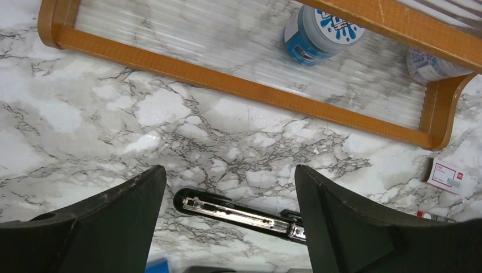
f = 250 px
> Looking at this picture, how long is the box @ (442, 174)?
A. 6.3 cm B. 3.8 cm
A
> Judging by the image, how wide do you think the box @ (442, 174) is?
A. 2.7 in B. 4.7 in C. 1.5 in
C
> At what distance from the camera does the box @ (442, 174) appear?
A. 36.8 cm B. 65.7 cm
A
